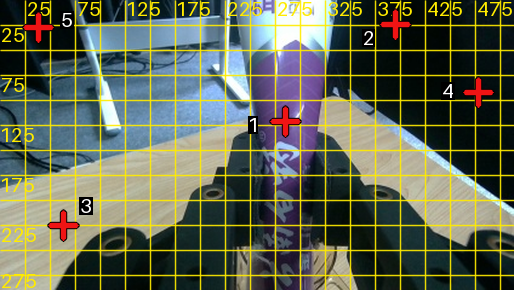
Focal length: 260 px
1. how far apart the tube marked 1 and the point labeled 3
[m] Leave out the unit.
0.324
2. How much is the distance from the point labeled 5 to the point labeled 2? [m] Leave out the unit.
1.966
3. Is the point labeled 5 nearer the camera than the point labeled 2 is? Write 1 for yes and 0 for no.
0
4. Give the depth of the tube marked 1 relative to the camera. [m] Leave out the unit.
0.084
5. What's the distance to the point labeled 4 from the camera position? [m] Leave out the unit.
0.979
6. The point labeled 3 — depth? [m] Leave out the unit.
0.294
